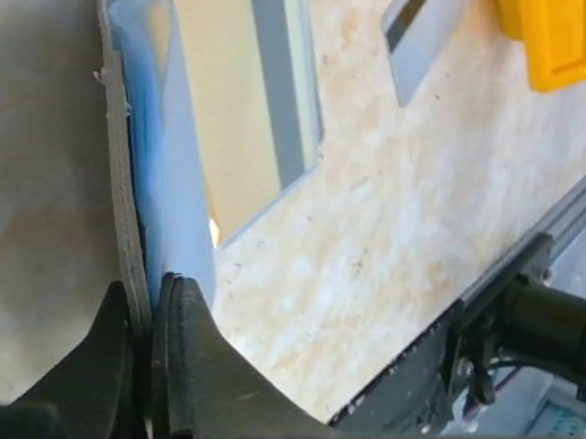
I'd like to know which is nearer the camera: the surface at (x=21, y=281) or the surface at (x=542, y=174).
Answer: The surface at (x=21, y=281)
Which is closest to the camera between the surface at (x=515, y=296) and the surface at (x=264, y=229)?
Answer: The surface at (x=264, y=229)
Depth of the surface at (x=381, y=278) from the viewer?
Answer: 37.3 centimeters
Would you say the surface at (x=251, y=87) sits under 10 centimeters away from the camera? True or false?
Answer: False
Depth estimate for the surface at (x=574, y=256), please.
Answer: 78.8 centimeters
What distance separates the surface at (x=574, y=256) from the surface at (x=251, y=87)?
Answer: 66.1 centimeters
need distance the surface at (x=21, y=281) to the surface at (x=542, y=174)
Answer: 50.2 centimeters
